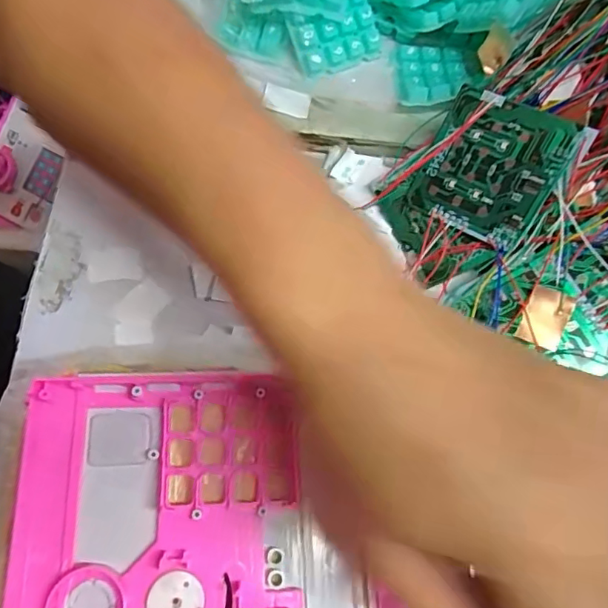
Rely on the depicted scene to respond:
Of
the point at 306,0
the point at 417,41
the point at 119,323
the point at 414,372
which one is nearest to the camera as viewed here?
the point at 414,372

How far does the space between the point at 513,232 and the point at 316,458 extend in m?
0.161

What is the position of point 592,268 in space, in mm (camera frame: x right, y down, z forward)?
(153, -19, 286)

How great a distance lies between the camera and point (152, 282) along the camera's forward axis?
0.964 ft

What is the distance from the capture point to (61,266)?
291 millimetres

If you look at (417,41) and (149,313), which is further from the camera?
(417,41)

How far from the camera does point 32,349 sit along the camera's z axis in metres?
0.273

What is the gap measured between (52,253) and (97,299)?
0.039 m

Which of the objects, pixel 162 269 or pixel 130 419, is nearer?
pixel 130 419

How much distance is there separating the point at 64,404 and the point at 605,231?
0.285 metres

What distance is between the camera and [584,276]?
11.24 inches

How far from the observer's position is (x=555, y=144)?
0.279m

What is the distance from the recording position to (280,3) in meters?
0.318

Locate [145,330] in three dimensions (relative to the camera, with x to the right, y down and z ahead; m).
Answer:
(-0.087, 0.015, 0.283)

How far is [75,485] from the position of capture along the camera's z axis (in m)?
0.224

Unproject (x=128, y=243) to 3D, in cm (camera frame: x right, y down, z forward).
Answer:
(-10.2, -3.5, 29.9)

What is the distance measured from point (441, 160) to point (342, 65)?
100 mm

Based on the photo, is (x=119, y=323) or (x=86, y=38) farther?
(x=119, y=323)

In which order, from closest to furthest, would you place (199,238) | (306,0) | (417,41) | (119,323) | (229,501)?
(199,238)
(229,501)
(119,323)
(306,0)
(417,41)

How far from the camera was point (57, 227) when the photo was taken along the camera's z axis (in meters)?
0.299

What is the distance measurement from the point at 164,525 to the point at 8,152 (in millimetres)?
554

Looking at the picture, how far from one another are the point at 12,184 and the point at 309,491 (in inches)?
21.81

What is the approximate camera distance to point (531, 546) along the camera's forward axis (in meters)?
0.131
